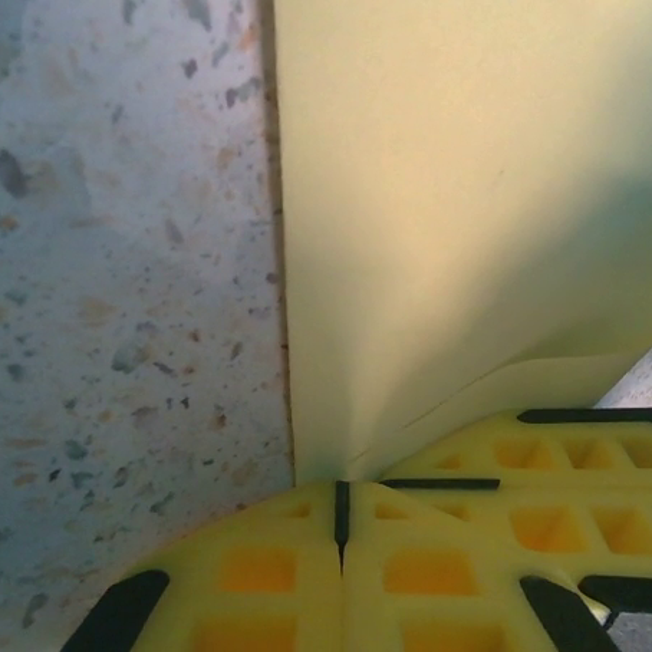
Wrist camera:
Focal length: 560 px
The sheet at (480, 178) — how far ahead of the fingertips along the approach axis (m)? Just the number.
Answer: 0.017
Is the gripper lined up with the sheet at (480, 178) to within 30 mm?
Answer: No
